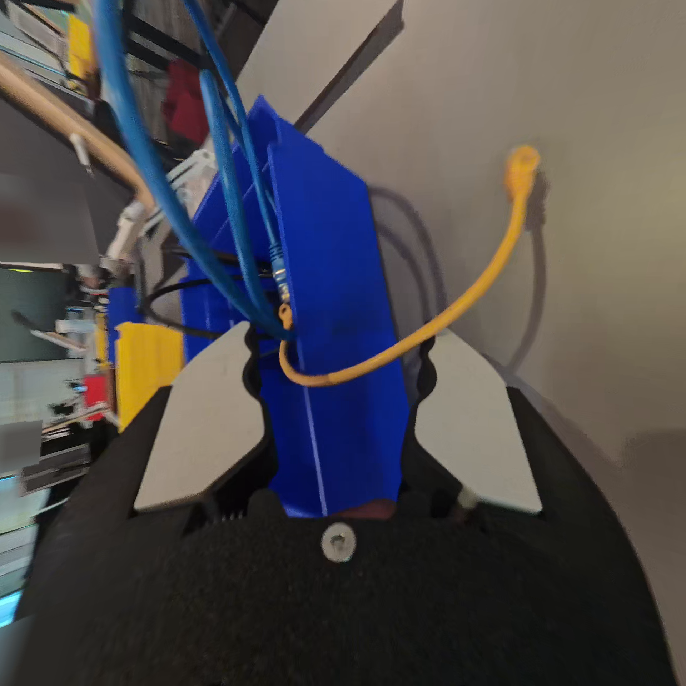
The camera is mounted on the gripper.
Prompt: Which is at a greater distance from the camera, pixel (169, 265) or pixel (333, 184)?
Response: pixel (169, 265)

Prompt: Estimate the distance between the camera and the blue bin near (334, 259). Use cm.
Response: about 18.6 cm

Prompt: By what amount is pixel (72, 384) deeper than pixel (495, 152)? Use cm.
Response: about 184.9 cm

